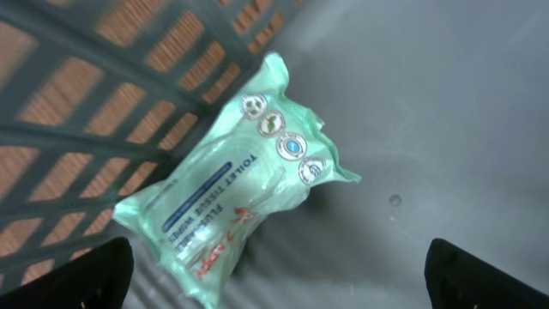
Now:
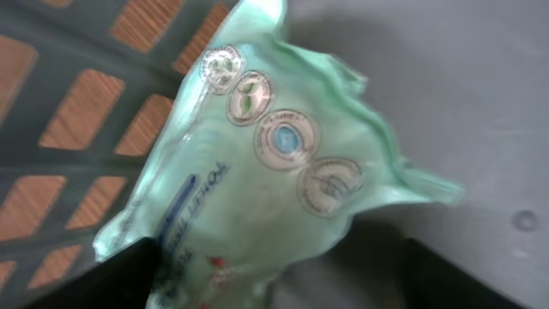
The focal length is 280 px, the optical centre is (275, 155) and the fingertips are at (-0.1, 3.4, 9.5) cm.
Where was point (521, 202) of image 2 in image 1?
[392, 189]
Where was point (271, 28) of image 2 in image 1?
[278, 86]
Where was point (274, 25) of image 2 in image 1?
[279, 85]
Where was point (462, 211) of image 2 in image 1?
[363, 193]
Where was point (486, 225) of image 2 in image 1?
[373, 201]
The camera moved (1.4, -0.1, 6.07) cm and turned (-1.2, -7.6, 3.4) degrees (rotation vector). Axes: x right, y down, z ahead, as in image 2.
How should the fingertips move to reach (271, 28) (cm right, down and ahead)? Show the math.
Same point in image 1: (278, 86)
Lens distortion: small
Corrected for the turn = (278, 86) rotated by (1.2, 7.6, -3.4) degrees = (311, 78)
Disparity in y = 78 - 28 = 50 px
Pixels from centre = 78 - 155 = -77 px
Depth = (focal length * move down - pixels from centre * move ahead) / disparity = (280 * (-0.1) - (-77) * 6.07) / 50 = (-28 - (-467.39)) / 50 = 439.39 / 50 = 8.8 cm
Right of the camera = (x - centre x) * depth / focal length = (271 - 275) * 8.8 / 280 = -0.1 cm
Down from the camera = (y - centre y) * depth / focal length = (28 - 155) * 8.8 / 280 = -4.0 cm
From the fingertips = (right, down, depth) - fingertips = (-0.1, -4.0, 8.8) - (-0.1, 3.4, 9.5) = (0.0, -7.4, -0.7) cm
Between the fingers? no
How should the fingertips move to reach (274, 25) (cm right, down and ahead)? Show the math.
Same point in image 1: (279, 85)
Lens distortion: small
Corrected for the turn = (279, 85) rotated by (1.2, 7.6, -3.4) degrees = (312, 77)
Disparity in y = 77 - 25 = 52 px
Pixels from centre = 77 - 155 = -78 px
Depth = (focal length * move down - pixels from centre * move ahead) / disparity = (280 * (-0.1) - (-78) * 6.07) / 52 = (-28 - (-473.46)) / 52 = 445.46 / 52 = 8.6 cm
Right of the camera = (x - centre x) * depth / focal length = (274 - 275) * 8.6 / 280 = 0.0 cm
Down from the camera = (y - centre y) * depth / focal length = (25 - 155) * 8.6 / 280 = -4.0 cm
From the fingertips = (right, down, depth) - fingertips = (0.0, -4.0, 8.6) - (-0.1, 3.4, 9.5) = (0.1, -7.4, -0.9) cm
Between the fingers? no
